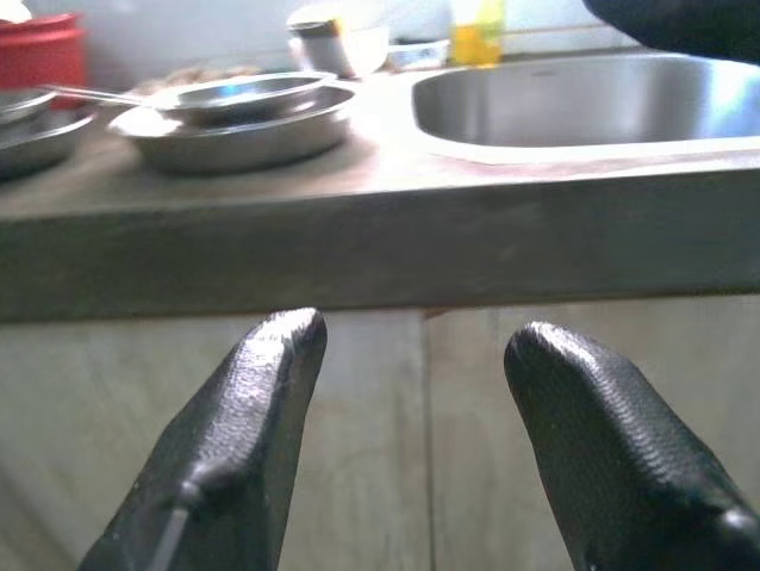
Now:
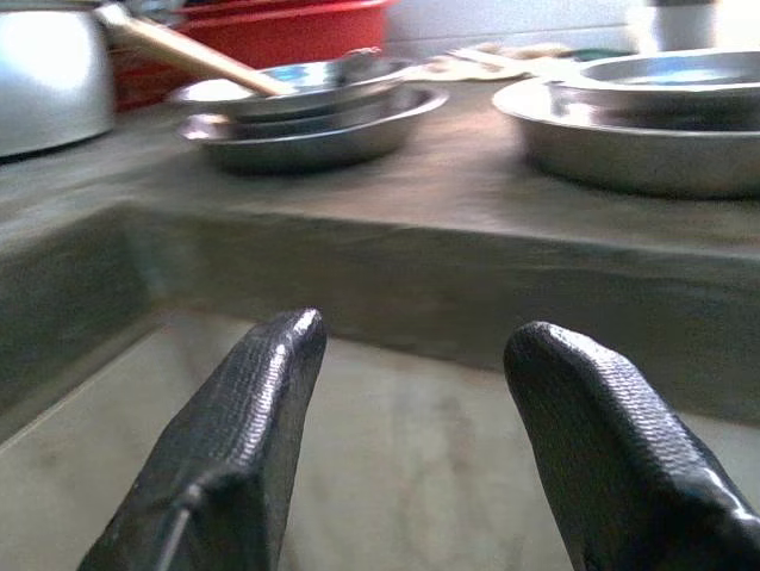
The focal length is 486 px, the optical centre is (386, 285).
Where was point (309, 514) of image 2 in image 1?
[64, 505]
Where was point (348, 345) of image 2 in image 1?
[17, 322]
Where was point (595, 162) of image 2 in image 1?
[162, 157]
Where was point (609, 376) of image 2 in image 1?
on the gripper
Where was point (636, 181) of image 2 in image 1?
[189, 167]
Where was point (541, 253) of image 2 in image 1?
[114, 220]
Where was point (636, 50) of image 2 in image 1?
[301, 70]
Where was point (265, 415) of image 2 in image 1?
on the gripper
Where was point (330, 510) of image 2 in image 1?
[82, 492]
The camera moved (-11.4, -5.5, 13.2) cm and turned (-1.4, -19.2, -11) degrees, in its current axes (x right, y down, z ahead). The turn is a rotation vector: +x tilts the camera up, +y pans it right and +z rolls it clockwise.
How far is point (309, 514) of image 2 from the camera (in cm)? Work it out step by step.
Match in image 1: (64, 505)
Lens distortion: small
Corrected for the turn = (64, 505) rotated by (1.4, 19.2, 11) degrees = (235, 419)
Disparity in y = 419 − 514 = -95 px
Pixels from centre = 419 − 285 = 134 px
Depth = (focal length × move down − pixels from centre × move ahead) / disparity = (486 × (-5.5) − 134 × 13.2) / (-95) = (-2673 − 1768.8) / (-95) = -4441.8 / (-95) = 46.8 cm
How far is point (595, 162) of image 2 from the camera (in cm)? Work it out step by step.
Match in image 1: (162, 157)
Lens distortion: small
Corrected for the turn = (162, 157) rotated by (1.4, 19.2, 11) degrees = (364, 132)
Disparity in x = 364 − 595 = -231 px
Pixels from centre = 364 − 386 = -22 px
Depth = (focal length × move right − pixels from centre × move ahead) / disparity = (486 × (-11.4) − (-22) × 13.2) / (-231) = (-5540.4 − (-290.4)) / (-231) = -5250 / (-231) = 22.7 cm
